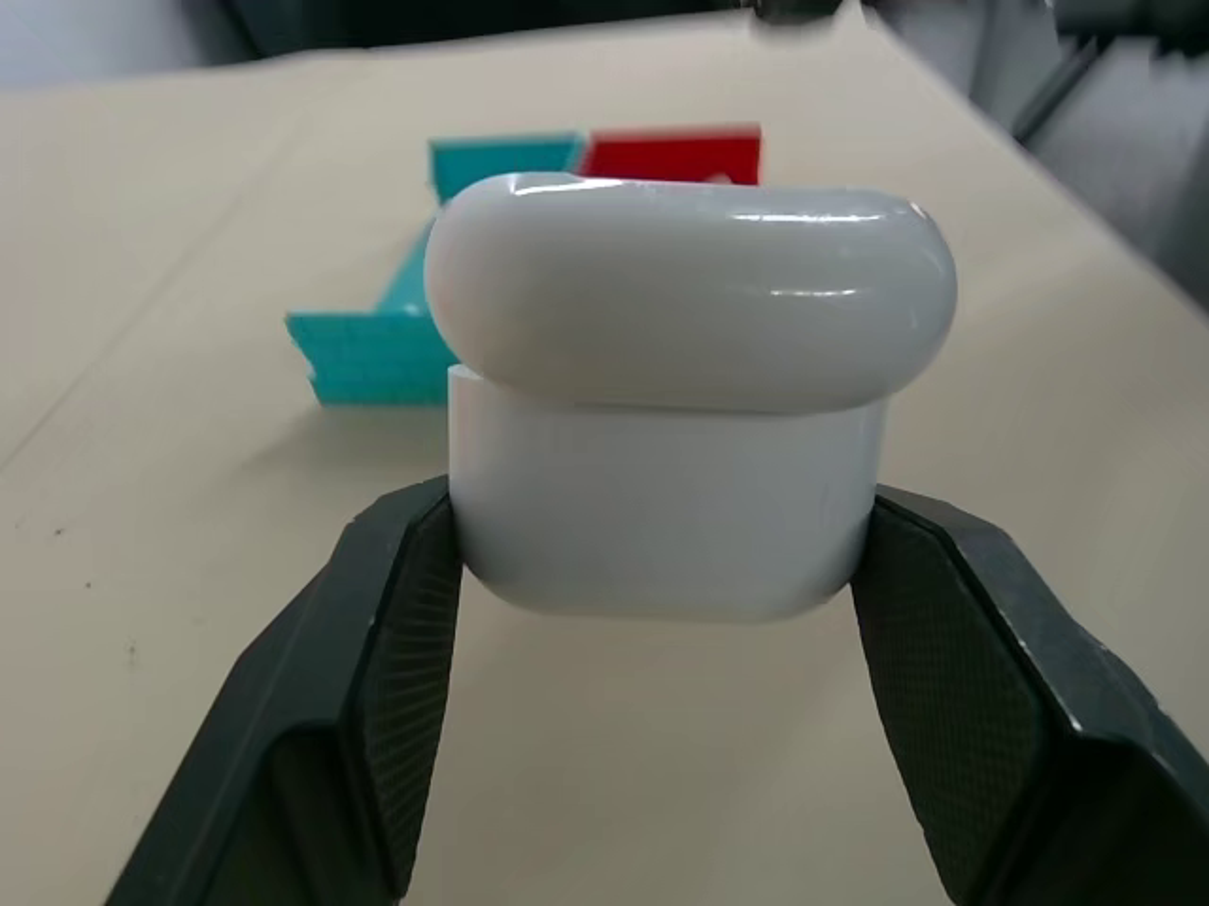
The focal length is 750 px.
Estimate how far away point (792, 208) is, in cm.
7.2
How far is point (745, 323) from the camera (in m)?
0.071
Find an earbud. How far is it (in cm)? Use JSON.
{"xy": [686, 353], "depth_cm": 7.3}
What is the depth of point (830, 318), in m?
0.071
